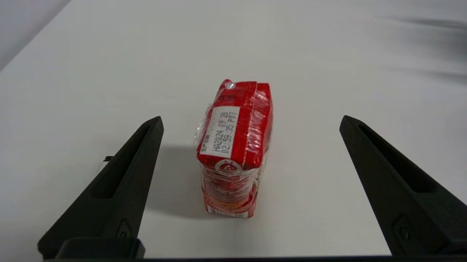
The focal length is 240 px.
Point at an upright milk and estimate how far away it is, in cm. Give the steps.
Location: (233, 145)
Endpoints: (199, 139), (265, 154)
Size in pixels = √((265 − 199)² + (154 − 139)²) = 68 px
Actual size ≈ 3.0 cm
Distance from the camera = focal length × actual size / size in pixels = 240 × 3.0 / 68 = 10.6 cm
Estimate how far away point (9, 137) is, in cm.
19.5
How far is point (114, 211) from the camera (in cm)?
6.9
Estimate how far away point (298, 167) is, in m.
0.188
